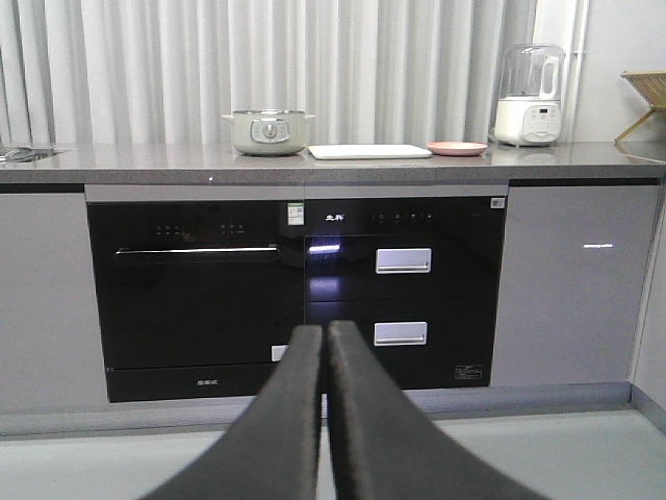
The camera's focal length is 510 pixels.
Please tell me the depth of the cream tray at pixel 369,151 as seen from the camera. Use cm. 169.3 cm or so.
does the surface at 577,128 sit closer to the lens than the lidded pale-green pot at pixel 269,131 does no
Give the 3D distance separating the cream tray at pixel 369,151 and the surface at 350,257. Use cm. roughly 39.9 cm
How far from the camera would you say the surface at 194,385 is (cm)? I'd say 156.8 cm.
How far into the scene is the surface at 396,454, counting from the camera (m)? That's 0.068 m.
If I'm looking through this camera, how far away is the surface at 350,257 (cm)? The depth is 149.8 cm.
